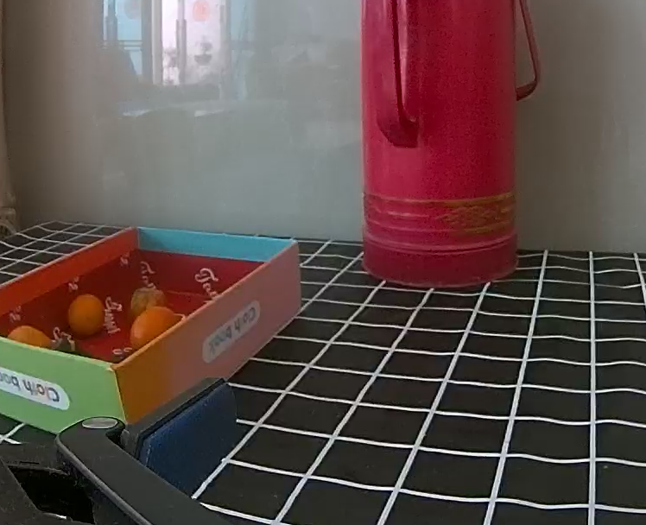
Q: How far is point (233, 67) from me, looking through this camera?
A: 0.726m
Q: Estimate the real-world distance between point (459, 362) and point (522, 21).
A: 0.349m
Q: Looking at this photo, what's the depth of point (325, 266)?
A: 0.620m
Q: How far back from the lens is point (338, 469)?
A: 0.309m
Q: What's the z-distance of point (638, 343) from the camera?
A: 0.410m
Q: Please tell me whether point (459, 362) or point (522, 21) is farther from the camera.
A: point (522, 21)
